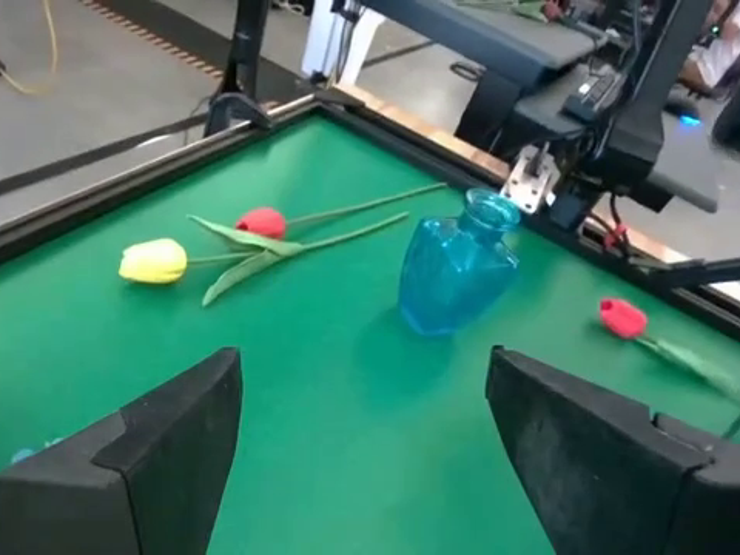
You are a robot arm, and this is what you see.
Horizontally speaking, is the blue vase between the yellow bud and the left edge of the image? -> no
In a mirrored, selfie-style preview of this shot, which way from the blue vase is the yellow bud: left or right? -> right
